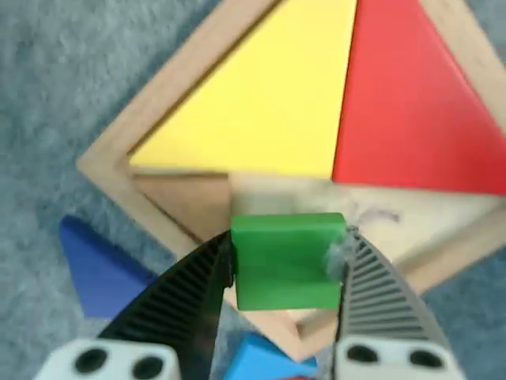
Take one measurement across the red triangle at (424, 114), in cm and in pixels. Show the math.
Real size ≈ 4.8 cm
Endpoints: (419, 187), (431, 25)
Size in the image = sqrt((431 - 419)^2 + (187 - 25)^2) = 162 px
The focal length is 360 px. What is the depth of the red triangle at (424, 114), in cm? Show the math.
Distance = focal length * real size / size in the image = 360 * 4.8 / 162 = 10.7 cm
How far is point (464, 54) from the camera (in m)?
0.103
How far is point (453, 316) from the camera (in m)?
0.151
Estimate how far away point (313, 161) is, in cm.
11.7
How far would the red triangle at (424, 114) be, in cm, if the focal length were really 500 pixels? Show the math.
Distance = focal length * real size / size in the image = 500 * 4.8 / 162 = 14.8 cm
